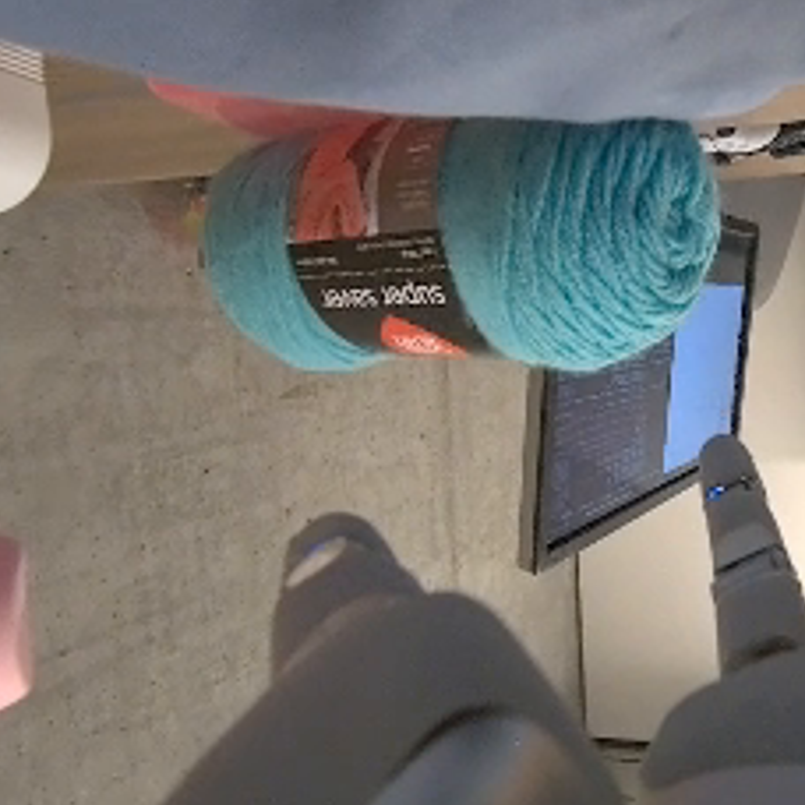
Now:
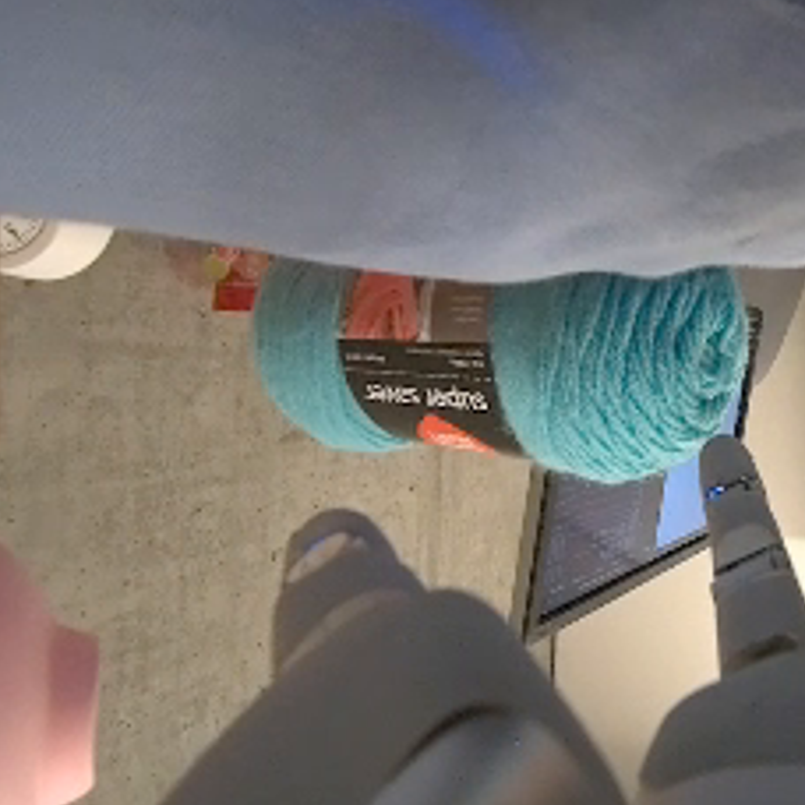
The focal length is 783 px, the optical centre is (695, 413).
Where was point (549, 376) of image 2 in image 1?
[503, 253]
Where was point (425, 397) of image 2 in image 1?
[382, 297]
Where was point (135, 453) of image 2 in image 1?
[137, 418]
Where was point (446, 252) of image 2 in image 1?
[322, 53]
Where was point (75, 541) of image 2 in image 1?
[87, 509]
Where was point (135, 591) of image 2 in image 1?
[153, 554]
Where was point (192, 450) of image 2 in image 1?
[194, 411]
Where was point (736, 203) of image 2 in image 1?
out of view
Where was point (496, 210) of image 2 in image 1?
out of view
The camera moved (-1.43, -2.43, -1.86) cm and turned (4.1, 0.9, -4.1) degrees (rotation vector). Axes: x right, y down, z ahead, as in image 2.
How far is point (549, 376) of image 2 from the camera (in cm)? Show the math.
Match in image 1: (503, 253)
Lens distortion: small, but non-square pixels can throw off triangulation
Estimated depth ≈ 30.4 cm
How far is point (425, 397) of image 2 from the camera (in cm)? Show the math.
Match in image 1: (382, 297)
Lens distortion: small, but non-square pixels can throw off triangulation
Estimated depth ≈ 34.9 cm
